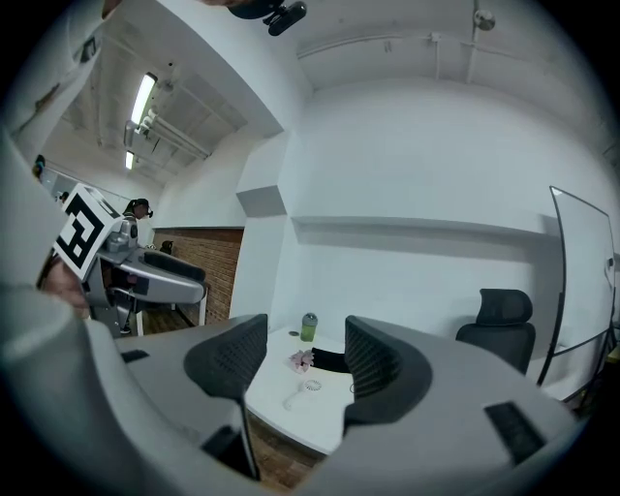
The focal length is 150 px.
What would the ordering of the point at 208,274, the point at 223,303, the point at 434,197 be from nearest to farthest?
the point at 434,197 → the point at 223,303 → the point at 208,274

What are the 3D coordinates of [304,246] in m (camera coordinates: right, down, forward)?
(-0.035, 0.015, 1.024)

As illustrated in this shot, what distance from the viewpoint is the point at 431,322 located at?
0.604 meters

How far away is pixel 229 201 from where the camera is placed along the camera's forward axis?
1.373 m

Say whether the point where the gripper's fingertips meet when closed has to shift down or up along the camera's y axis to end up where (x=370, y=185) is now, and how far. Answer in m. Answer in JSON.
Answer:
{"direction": "up", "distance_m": 0.383}

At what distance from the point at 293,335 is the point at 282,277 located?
1.163ft

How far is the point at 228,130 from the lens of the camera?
186.1cm

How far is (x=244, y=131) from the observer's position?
1.688 metres

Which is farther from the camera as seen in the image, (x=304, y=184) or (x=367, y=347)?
(x=304, y=184)

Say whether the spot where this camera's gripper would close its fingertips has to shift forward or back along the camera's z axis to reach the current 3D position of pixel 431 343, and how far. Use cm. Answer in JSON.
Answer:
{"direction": "back", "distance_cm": 6.0}

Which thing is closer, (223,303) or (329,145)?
(329,145)

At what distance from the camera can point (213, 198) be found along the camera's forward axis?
155.8 centimetres

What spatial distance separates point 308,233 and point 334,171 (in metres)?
0.452

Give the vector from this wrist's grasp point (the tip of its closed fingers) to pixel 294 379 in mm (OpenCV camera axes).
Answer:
(-47, 418, 296)

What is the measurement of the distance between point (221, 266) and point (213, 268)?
161 mm

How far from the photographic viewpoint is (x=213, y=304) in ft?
4.523

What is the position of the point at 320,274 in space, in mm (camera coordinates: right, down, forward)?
(69, 196, 936)

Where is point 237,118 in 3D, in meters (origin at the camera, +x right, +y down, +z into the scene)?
(-1.063, -1.867, 1.642)

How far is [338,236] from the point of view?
93.3cm

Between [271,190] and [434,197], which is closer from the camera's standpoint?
[434,197]

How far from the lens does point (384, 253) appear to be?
2.607 feet

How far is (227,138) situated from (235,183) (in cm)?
135.4

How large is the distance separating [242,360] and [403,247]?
89.5 cm

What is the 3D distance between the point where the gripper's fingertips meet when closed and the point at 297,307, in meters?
0.932

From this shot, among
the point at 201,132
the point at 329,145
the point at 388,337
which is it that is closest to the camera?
the point at 388,337

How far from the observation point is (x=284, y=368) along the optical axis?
0.453m

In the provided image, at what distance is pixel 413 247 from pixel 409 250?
0.029 metres
